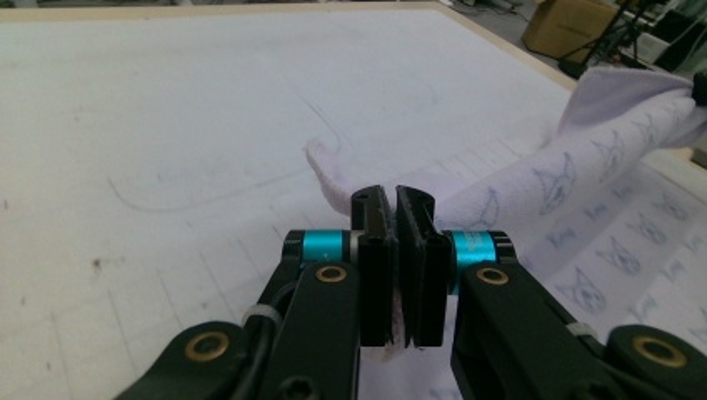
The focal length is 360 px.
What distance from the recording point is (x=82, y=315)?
0.477 feet

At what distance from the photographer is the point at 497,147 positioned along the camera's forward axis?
0.307 m

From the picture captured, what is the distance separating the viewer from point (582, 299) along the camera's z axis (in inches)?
8.36

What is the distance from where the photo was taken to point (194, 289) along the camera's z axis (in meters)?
0.164

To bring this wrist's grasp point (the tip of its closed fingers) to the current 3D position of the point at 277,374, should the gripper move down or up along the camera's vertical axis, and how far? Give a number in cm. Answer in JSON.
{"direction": "down", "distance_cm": 1.6}

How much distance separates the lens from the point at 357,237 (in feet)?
0.280

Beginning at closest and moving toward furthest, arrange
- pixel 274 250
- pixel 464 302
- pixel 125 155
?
pixel 464 302 < pixel 274 250 < pixel 125 155

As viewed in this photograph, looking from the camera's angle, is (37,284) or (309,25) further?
(309,25)

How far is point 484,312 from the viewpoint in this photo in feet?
0.206

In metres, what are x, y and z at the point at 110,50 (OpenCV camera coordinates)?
(-0.188, -0.115, 0.277)

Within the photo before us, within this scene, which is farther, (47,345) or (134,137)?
(134,137)

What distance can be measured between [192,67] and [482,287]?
0.293 meters

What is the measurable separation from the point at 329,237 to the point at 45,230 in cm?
15.8

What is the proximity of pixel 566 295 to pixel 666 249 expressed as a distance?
11.9 centimetres

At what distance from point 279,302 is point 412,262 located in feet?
0.102

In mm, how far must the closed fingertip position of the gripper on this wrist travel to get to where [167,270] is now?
112

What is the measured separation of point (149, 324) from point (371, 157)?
0.168 metres

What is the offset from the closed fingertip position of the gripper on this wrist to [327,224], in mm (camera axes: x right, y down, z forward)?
(-25, 6, 94)

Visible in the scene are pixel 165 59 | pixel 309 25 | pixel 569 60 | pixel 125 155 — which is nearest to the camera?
pixel 125 155

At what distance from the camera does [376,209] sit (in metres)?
0.097

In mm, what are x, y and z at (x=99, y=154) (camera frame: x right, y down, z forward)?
(-145, -26, 205)

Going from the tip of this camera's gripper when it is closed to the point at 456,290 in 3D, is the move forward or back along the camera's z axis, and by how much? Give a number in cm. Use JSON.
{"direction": "back", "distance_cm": 3.0}

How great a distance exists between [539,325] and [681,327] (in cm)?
23.2

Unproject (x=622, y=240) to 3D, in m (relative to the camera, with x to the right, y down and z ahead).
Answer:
(0.193, 0.029, 0.258)

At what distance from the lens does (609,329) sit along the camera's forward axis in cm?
20.2

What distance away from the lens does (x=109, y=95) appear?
24.1cm
